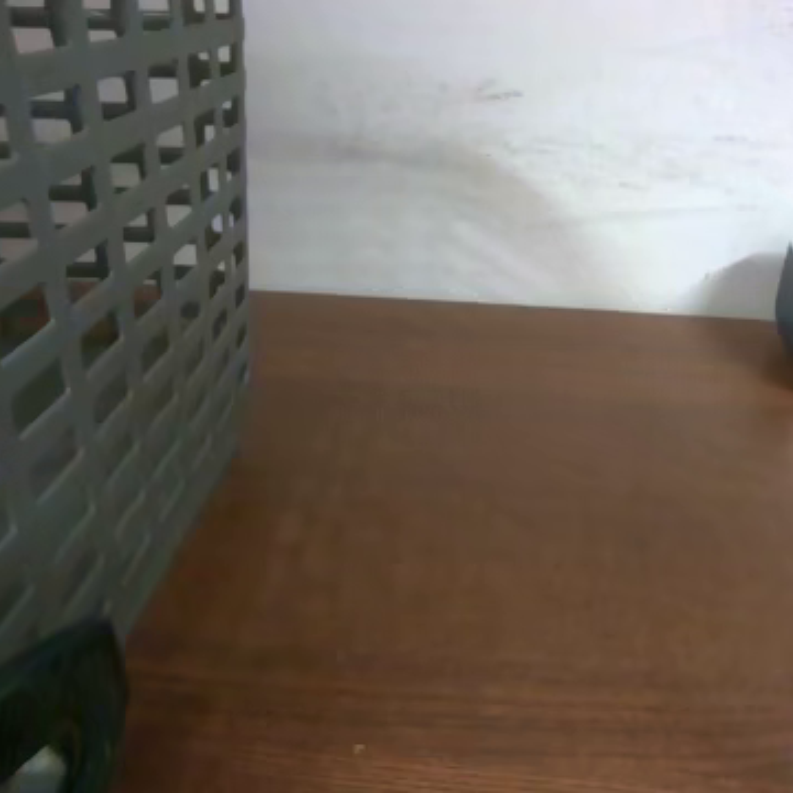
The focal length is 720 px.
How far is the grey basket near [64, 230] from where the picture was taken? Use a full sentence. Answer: In camera coordinates, the grey basket has a depth of 19.9 centimetres.
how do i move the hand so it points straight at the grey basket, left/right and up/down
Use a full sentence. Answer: The gripper is lined up with the grey basket once it moves 11.6 centimetres to the left and 2.7 centimetres up.
